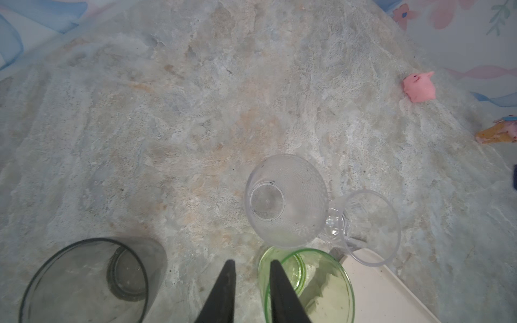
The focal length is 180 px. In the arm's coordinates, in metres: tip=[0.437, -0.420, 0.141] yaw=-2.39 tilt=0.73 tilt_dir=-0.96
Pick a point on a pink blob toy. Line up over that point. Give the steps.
Pink blob toy: pixel (419, 88)
Spot straight below the gripper: (239, 240)
Error right in the picture ≈ 0.279 m
Error up in the picture ≈ 0.206 m
Picture right, in the arm's axes = (cos(yaw), sin(yaw)) = (cos(-2.39), sin(-2.39)) = (-0.731, -0.683)
Picture up, in the arm's axes = (-sin(yaw), cos(yaw)) = (0.683, -0.731)
Move = error right · picture right + error up · picture up = 0.279 · (-0.731, -0.683) + 0.206 · (0.683, -0.731) = (-0.063, -0.341) m
New position = tip + move = (0.437, -0.420) + (-0.063, -0.341) = (0.374, -0.761) m
Distance to move = √((-0.063)² + (-0.341)²) = 0.347 m
Lined up before the move (within 0.02 m)? 0.347 ≥ 0.02, so no
